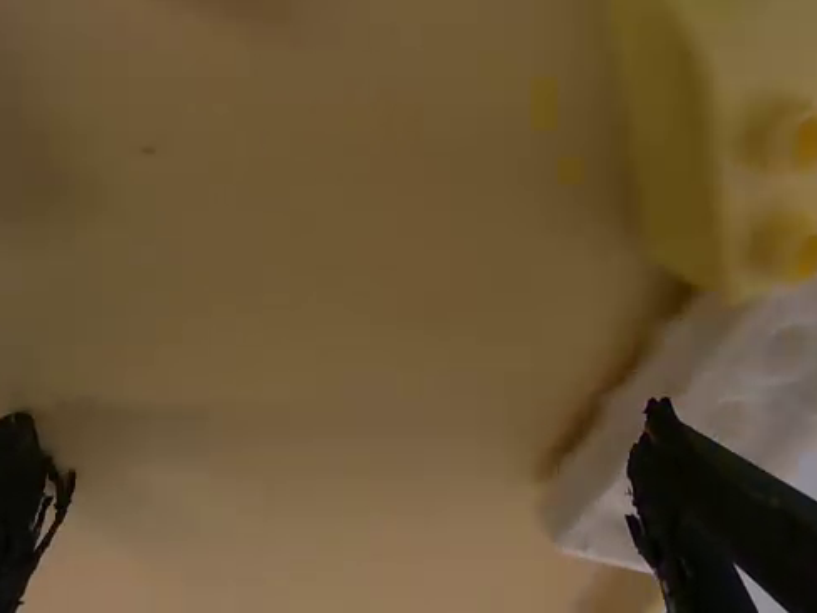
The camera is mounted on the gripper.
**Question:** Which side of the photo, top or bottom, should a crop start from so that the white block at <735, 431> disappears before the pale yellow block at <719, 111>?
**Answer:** Bottom.

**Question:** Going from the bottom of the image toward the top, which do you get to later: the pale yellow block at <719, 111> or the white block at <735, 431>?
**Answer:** The pale yellow block.

